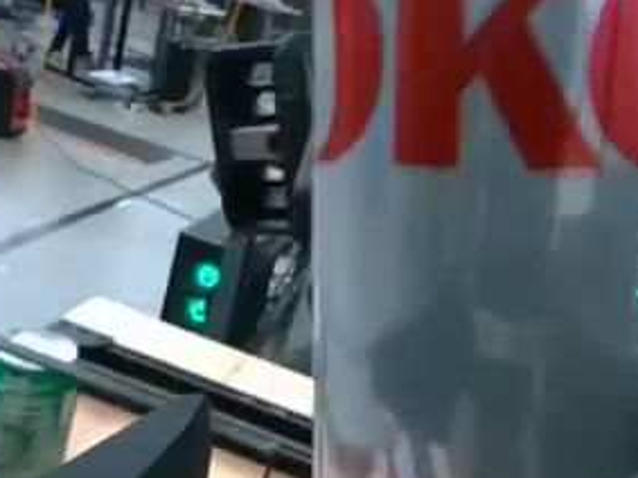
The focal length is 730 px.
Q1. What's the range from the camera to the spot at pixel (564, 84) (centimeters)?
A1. 8.3 centimeters

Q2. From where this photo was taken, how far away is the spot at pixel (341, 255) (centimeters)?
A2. 10.1 centimeters

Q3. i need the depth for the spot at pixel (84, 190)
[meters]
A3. 3.793 meters

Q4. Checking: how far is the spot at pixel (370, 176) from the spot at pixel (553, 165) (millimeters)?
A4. 22 millimeters

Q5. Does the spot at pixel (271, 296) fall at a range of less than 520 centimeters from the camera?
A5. yes

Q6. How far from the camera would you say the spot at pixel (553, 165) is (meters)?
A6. 0.085 meters

